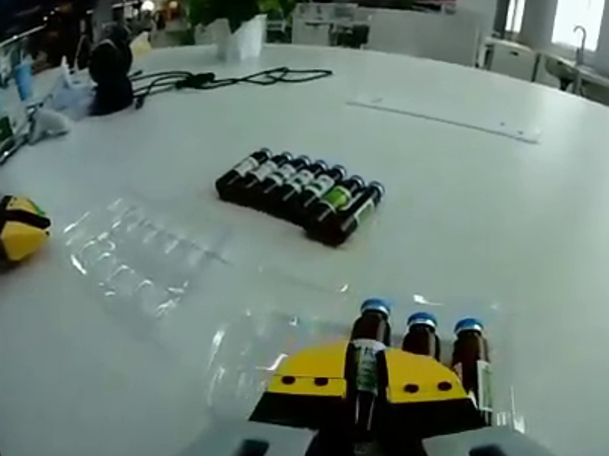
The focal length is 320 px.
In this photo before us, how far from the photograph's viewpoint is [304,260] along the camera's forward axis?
0.213 m

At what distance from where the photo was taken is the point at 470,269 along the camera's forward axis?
194 millimetres

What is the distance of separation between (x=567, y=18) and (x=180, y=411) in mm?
4468

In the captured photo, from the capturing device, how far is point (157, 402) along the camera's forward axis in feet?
0.445

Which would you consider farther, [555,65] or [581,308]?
[555,65]

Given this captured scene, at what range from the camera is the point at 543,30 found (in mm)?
2971

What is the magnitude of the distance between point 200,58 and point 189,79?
42.6cm

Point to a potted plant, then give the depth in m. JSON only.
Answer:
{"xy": [233, 11], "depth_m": 0.692}

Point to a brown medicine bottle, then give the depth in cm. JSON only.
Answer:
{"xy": [367, 351], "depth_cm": 11.2}

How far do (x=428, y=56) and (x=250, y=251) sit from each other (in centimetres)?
129.5

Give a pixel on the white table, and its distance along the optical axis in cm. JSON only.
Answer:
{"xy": [606, 245], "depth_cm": 18.8}

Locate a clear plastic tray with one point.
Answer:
(251, 345)

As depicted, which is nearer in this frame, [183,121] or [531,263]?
[531,263]

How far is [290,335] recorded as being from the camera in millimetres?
168

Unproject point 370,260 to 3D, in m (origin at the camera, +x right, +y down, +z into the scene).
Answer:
(0.044, 0.022, 0.209)

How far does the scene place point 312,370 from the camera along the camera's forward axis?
0.294 feet

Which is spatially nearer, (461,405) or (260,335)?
(461,405)

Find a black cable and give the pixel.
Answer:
[206, 80]

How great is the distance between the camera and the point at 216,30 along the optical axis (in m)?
0.782

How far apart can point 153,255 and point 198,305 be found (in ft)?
0.212

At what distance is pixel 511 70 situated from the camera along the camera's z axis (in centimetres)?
218.3

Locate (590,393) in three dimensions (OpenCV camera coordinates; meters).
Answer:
(0.146, 0.101, 0.105)
